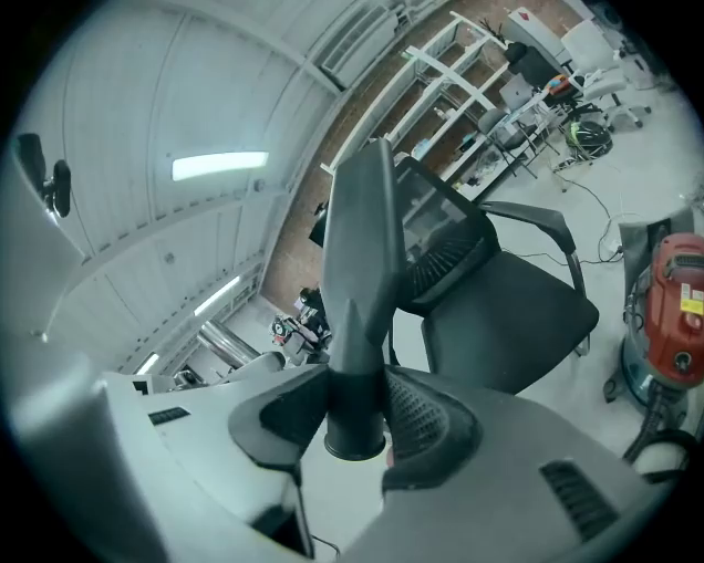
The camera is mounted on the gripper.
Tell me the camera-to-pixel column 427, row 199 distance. 1.9 ft
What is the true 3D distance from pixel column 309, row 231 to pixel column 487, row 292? 12.0 ft
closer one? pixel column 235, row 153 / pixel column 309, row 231 pixel column 235, row 153
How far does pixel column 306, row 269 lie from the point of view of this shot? 13.8 ft
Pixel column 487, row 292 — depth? 1.6 ft
